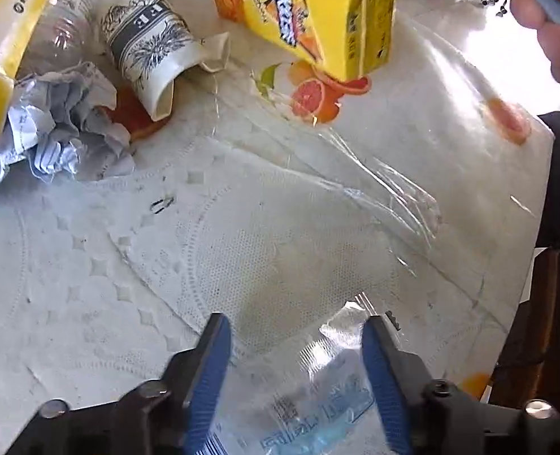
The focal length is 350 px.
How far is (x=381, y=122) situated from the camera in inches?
8.06

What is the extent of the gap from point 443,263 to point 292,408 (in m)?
0.11

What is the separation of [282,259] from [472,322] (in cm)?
10.6

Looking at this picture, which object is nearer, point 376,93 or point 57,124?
point 57,124

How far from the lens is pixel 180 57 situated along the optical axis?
0.489 feet

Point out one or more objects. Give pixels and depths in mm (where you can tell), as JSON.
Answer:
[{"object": "clear plastic wrapper", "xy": [300, 418]}, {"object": "table", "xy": [46, 282], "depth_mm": 130}]

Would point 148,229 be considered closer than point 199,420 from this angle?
No

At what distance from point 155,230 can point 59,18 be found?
0.13 metres

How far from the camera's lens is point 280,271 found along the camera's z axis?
0.15 m

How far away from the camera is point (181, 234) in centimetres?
15.2

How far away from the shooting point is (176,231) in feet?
0.50

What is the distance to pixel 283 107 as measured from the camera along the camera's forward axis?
0.20 m

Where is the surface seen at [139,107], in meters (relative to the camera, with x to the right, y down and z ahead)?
(-0.078, -0.067, 0.175)

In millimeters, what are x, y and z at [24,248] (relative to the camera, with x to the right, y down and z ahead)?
(-123, 10, 133)

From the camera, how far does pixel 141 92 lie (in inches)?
6.08

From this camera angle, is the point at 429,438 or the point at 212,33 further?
the point at 212,33

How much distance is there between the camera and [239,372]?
13.1 centimetres
